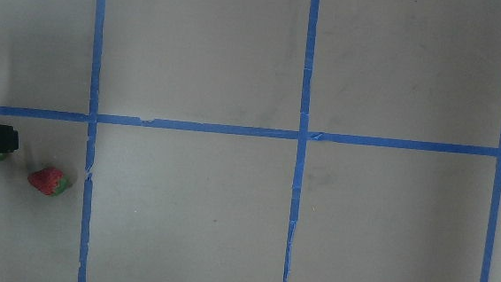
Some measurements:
Would you mind estimating how wide the strawberry at (50, 179) is?
Options: 5.9 cm | 20.7 cm | 3.2 cm | 11.1 cm
3.2 cm
